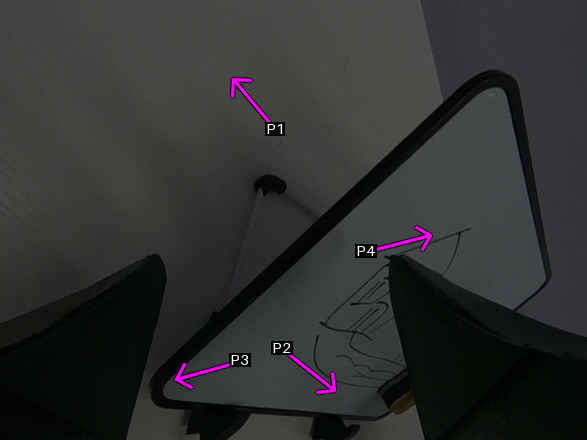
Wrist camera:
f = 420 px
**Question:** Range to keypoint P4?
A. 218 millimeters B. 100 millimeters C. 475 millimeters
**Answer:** A. 218 millimeters

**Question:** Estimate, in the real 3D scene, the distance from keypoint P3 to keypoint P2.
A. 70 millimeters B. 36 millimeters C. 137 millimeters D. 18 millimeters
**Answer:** C. 137 millimeters

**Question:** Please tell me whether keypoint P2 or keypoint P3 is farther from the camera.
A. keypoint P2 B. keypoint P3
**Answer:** A. keypoint P2

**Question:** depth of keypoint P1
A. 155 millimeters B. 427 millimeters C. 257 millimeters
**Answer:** C. 257 millimeters

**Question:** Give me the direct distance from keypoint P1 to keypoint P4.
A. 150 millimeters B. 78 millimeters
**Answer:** A. 150 millimeters

